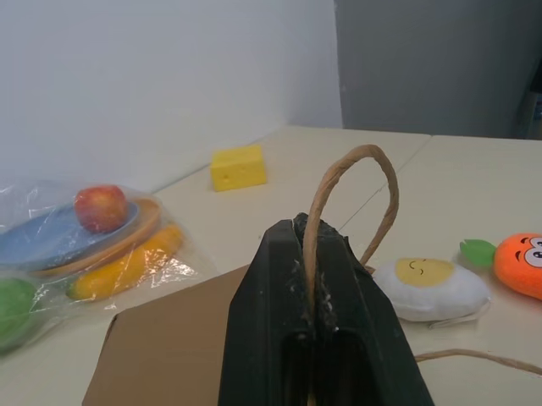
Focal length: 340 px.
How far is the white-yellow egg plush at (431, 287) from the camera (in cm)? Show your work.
Physical size ≈ 5.3 cm
Edge pixels: (431, 259), (431, 320)
Size in pixels = 320 - 259 = 61 px
Depth = focal length * physical size / size in pixels = 340 * 5.3 / 61 = 29.5 cm
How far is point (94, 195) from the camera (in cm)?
46.9
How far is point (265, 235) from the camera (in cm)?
7.7
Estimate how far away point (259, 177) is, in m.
0.620
